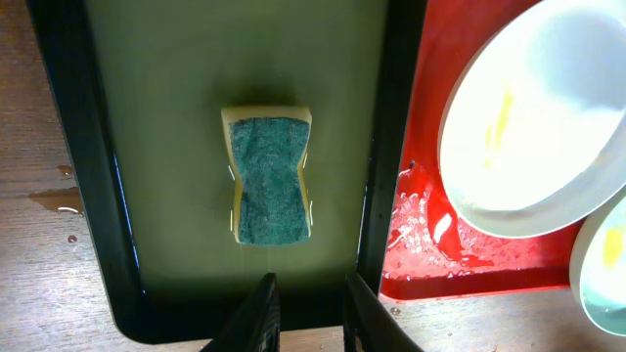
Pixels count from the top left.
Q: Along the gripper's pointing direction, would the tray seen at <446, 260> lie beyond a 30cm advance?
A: No
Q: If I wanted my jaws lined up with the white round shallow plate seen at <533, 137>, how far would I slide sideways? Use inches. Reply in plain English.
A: For the fingers to line up with the white round shallow plate seen at <533, 137>, the hand should shift 6.9in right.
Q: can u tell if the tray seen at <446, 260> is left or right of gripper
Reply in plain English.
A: Horizontally, the tray seen at <446, 260> is offset from the gripper to the right.
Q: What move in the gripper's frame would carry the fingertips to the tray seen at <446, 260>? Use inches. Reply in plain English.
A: The TCP reaches the tray seen at <446, 260> after a tool-frame translation of 4.8in right, 5.0in down and 6.2in forward.
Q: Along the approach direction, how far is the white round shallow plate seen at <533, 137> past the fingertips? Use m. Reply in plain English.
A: The approach-axis offset between the TCP and the white round shallow plate seen at <533, 137> is 0.170m.
